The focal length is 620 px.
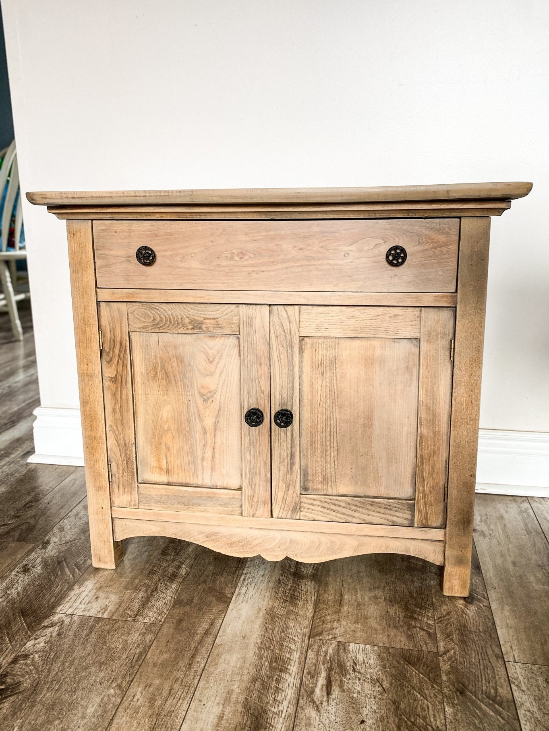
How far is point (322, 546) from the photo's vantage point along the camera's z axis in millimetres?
1174

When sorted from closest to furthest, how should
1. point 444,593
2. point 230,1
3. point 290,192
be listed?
point 290,192 → point 444,593 → point 230,1

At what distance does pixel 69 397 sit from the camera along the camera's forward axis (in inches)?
70.8

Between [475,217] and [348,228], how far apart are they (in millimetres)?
206

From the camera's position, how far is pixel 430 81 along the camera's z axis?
1455 millimetres

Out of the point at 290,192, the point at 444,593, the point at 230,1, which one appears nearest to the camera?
the point at 290,192

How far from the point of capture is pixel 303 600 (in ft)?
3.79

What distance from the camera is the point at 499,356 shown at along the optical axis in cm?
157

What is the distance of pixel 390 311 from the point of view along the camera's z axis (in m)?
1.06

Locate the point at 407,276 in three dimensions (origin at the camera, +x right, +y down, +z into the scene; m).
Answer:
(0.22, -0.15, 1.04)

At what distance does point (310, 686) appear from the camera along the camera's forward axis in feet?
3.09

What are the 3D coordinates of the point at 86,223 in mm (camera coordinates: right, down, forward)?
(-343, -260, 1117)

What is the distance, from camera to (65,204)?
1.08 m

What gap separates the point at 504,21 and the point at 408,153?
0.35 metres

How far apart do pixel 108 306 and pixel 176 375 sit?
0.60 ft

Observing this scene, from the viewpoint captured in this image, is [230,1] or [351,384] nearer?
[351,384]

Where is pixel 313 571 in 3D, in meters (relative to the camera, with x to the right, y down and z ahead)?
(0.08, 0.42, 1.26)

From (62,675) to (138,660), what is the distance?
116 mm

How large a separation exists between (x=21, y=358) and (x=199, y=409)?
2.09 meters

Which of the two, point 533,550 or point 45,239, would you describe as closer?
point 533,550

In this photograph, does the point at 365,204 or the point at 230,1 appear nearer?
the point at 365,204

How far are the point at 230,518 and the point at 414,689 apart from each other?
1.42 feet

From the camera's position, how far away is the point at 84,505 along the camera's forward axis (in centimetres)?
155
